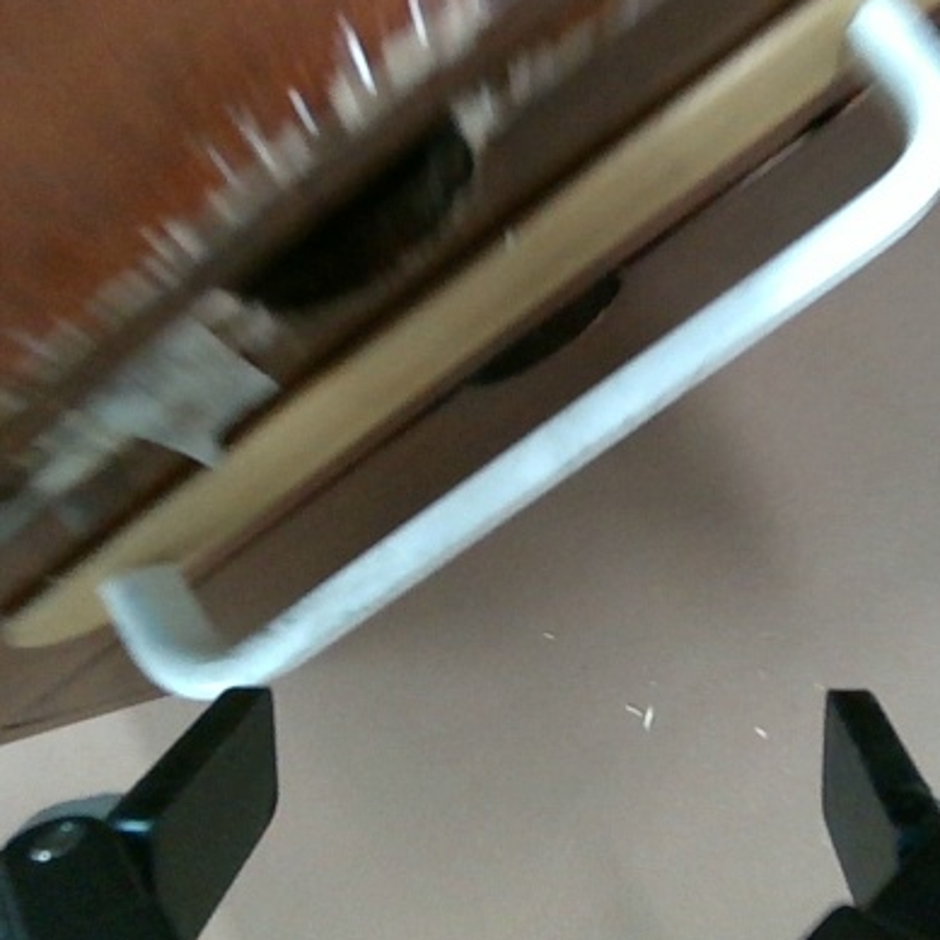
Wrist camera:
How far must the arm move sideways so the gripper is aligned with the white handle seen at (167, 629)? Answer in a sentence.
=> Taken left-right from the claw, the white handle seen at (167, 629) is located 6.6 centimetres left.
